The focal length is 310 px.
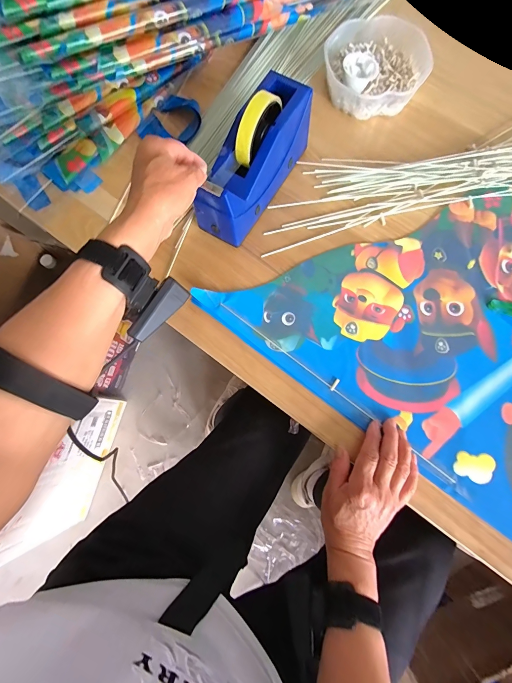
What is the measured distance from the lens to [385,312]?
1.381ft

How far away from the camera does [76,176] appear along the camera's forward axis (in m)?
0.475

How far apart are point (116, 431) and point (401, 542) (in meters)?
0.749

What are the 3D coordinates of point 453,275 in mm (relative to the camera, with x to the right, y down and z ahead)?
(272, -92, 430)

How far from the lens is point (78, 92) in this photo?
46.4cm

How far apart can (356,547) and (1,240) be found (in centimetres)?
90.1

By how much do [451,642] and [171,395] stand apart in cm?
74.6

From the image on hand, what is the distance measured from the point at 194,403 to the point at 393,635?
0.672 meters

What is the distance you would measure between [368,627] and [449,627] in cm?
26.6

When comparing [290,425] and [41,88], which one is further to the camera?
[41,88]

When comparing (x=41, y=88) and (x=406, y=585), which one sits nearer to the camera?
(x=406, y=585)

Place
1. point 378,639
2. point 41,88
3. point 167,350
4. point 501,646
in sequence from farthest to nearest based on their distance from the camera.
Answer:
point 167,350 → point 41,88 → point 501,646 → point 378,639

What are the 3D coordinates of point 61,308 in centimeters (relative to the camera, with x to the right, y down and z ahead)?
(-14.4, -2.4, 23.1)

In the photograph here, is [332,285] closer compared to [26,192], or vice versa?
[332,285]

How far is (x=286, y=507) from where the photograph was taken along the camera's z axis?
0.821 m

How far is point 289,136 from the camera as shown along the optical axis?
40.5 centimetres

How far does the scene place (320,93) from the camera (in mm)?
512

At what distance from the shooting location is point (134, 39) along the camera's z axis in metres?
0.445

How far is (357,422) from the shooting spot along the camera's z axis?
15.35 inches

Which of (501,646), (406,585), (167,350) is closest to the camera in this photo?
(406,585)

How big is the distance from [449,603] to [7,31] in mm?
1068

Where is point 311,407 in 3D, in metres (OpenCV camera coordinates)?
(0.070, 0.084, 0.397)

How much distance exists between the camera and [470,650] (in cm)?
41.3
